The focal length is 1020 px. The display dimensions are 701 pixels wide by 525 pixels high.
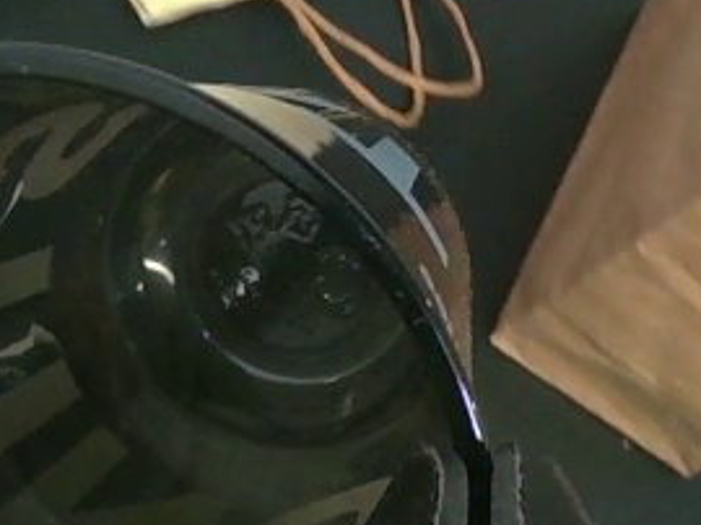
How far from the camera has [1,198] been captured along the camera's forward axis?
146 millimetres

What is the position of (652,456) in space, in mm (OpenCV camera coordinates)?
(144, 92, 484)

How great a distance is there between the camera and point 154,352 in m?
0.177

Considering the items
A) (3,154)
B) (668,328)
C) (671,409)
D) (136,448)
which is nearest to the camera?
(3,154)

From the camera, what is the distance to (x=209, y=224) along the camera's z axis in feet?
0.588

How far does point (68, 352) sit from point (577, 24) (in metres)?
0.461

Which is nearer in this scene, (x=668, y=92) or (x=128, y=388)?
(x=128, y=388)

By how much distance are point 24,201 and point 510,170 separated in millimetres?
383

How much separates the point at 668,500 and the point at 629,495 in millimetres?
22

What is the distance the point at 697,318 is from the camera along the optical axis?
0.383 metres

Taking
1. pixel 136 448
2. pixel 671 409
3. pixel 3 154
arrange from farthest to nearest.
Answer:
pixel 671 409 → pixel 136 448 → pixel 3 154

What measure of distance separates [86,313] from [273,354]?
1.26 inches

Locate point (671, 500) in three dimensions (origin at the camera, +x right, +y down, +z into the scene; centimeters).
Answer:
(15.1, 11.2, 47.9)

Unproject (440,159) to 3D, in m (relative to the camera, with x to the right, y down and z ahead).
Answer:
(0.044, -0.050, 0.494)

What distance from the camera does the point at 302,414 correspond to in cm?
17.7

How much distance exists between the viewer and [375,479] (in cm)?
15.5

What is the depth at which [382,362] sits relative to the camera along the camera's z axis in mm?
180

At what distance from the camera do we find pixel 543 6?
56.1cm

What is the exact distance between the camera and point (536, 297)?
0.439 metres

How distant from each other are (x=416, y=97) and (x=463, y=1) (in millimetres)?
79

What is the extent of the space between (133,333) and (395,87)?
34.0cm

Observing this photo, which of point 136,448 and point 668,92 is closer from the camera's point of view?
point 136,448
